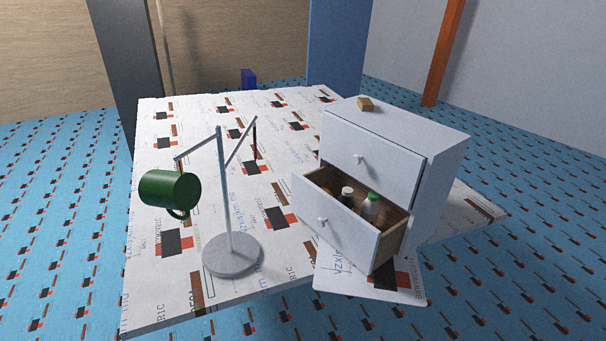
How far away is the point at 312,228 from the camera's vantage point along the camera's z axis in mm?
905

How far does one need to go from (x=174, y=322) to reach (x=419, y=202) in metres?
0.62

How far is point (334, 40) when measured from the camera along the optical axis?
101.56 inches

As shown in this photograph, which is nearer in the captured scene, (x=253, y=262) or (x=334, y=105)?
(x=253, y=262)

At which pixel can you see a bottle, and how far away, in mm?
[370, 208], 849 mm

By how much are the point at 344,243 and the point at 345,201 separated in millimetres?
116

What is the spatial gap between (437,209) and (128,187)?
6.817 feet

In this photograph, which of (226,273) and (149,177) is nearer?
(149,177)

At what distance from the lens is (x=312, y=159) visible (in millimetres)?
1271

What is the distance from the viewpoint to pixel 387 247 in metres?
0.78

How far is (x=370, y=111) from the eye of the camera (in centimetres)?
85.1

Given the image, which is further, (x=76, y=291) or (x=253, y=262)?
(x=76, y=291)

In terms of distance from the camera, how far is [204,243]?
0.86 m

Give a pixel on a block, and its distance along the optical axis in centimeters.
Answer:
(365,104), 84.3 centimeters

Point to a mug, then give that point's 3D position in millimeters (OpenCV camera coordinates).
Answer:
(170,191), at (-233, 36, 543)

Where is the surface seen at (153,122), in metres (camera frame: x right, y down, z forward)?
(-0.721, -0.229, 1.484)

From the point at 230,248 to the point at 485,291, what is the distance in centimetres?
143.8

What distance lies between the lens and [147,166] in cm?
116.6

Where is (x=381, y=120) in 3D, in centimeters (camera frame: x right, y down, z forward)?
(20.3, -12.9, 80.3)

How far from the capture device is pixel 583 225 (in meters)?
2.07
